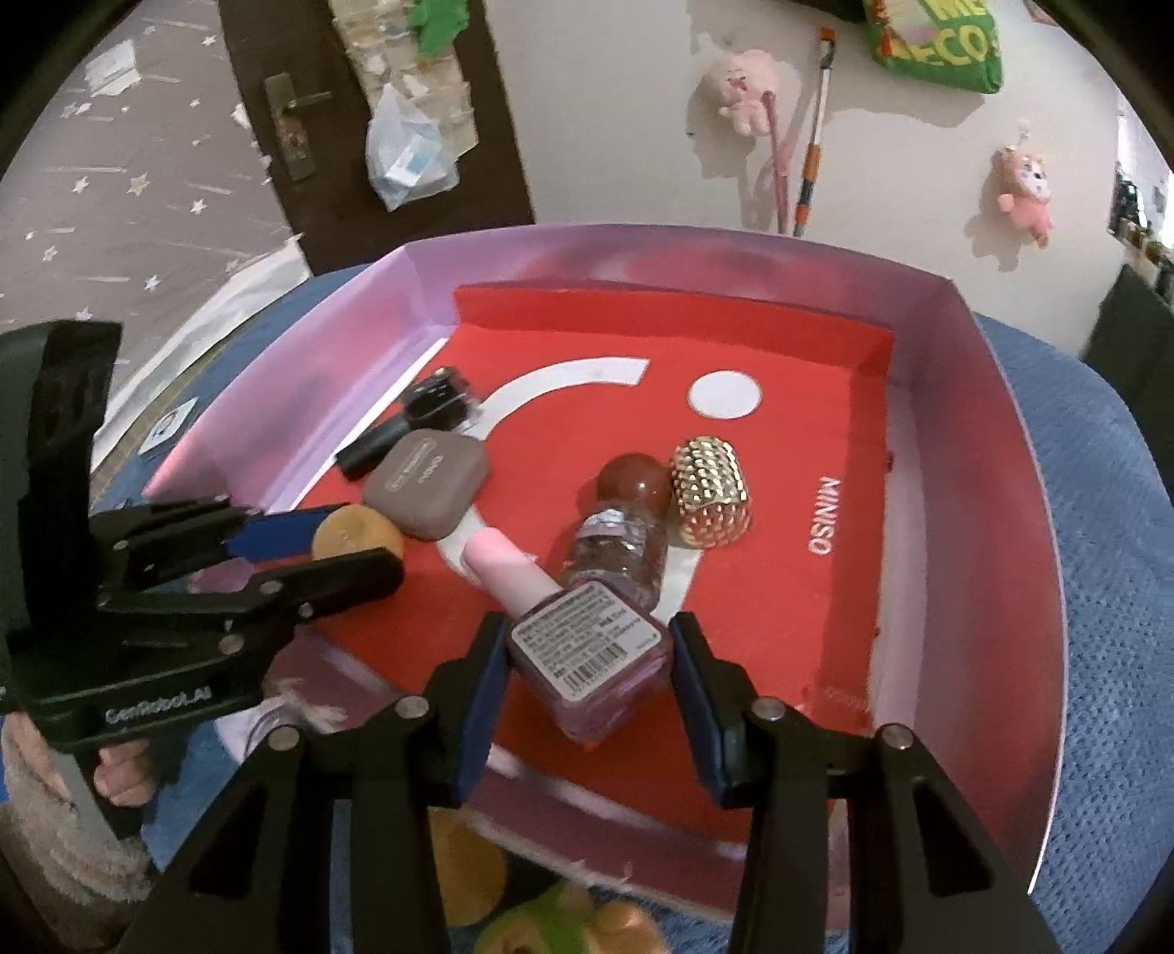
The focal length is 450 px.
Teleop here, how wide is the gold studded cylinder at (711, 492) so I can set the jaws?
2.4 centimetres, roughly.
